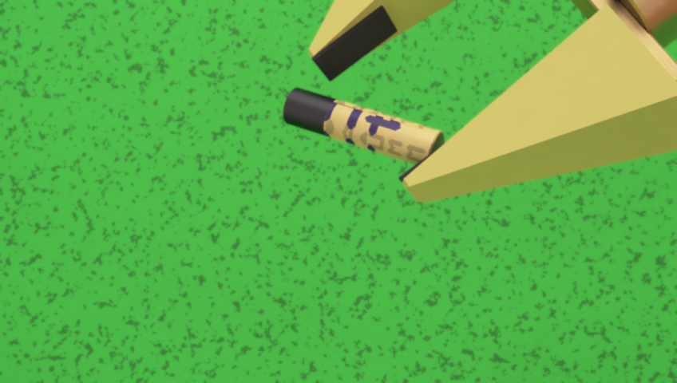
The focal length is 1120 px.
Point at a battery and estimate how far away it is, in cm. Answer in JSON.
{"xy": [361, 126], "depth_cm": 29.7}
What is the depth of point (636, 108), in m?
0.263
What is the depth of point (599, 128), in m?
0.270
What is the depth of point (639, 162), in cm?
50.7
